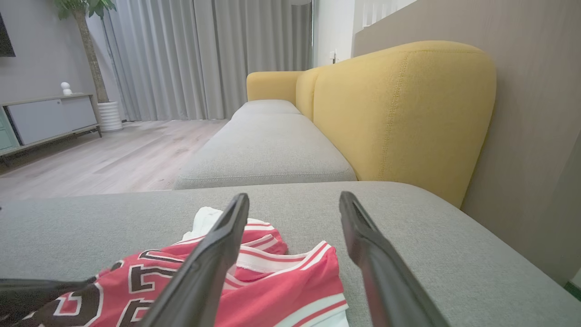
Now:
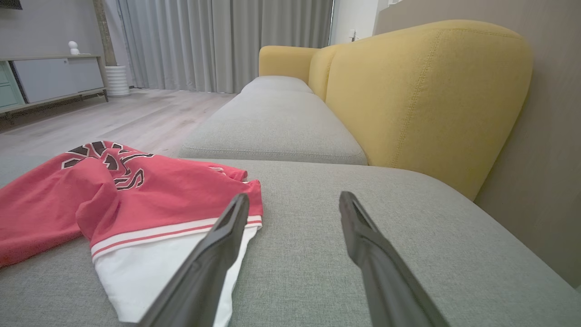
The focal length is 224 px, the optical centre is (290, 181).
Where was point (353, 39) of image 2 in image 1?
[334, 60]
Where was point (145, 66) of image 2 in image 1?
[137, 100]
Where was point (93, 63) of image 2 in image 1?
[85, 102]
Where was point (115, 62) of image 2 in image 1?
[107, 99]
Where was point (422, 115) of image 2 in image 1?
[400, 129]
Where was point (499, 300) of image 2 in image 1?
[479, 298]
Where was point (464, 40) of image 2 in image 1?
[429, 60]
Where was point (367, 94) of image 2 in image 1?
[350, 113]
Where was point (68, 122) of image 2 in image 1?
[63, 160]
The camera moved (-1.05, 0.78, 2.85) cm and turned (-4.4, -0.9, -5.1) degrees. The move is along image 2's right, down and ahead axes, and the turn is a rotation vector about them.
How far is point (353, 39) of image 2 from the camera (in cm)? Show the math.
Same point in image 1: (334, 60)
Lens distortion: small
Corrected for the turn = (334, 60) rotated by (4.4, 0.9, 5.1) degrees = (352, 41)
Parallax in y = 41 − 39 = 2 px, too small to triangulate
Depth by eye ≈ 204.8 cm
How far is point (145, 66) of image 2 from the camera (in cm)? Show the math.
Same point in image 1: (137, 100)
Lens distortion: small
Corrected for the turn = (137, 100) rotated by (4.4, 0.9, 5.1) degrees = (146, 67)
Parallax in x = 146 − 145 = 1 px, too small to triangulate
Depth by eye ≈ 335.2 cm
